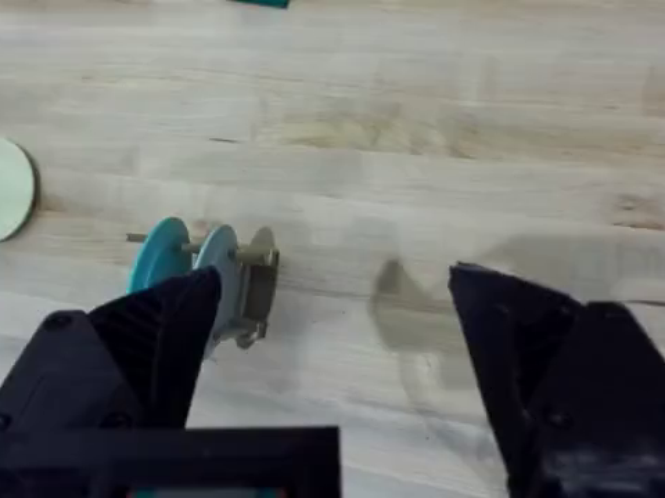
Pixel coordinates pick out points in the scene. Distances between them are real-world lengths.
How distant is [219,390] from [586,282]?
33.7cm

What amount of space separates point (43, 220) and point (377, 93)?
375mm

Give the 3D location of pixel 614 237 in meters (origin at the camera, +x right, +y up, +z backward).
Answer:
(0.226, 0.010, -0.407)

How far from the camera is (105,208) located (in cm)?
52.1

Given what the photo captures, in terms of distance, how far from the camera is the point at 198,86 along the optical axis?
0.503 metres

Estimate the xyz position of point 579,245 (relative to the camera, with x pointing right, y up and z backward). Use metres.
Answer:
(0.201, 0.003, -0.413)

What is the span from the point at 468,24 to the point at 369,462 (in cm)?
39.5

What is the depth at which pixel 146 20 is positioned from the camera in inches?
20.55

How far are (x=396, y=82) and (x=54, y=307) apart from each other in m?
0.414

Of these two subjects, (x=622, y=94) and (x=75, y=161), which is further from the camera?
(x=75, y=161)

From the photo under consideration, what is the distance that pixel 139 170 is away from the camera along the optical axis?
514mm

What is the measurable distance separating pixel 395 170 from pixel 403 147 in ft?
0.073

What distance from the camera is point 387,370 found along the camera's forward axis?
0.444m

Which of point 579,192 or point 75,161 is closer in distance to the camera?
point 579,192

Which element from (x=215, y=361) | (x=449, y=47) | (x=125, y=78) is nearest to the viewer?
(x=449, y=47)

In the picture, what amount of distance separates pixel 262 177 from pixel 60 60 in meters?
0.274

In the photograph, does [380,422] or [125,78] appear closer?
[380,422]

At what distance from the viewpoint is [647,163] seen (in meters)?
0.404

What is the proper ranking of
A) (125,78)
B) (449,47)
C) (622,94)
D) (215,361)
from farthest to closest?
1. (125,78)
2. (215,361)
3. (449,47)
4. (622,94)

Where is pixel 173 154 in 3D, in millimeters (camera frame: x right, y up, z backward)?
(-159, 95, -506)

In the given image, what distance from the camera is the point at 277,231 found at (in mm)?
475

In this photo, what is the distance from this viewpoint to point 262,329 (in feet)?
1.553

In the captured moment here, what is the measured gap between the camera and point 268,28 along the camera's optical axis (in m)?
0.489
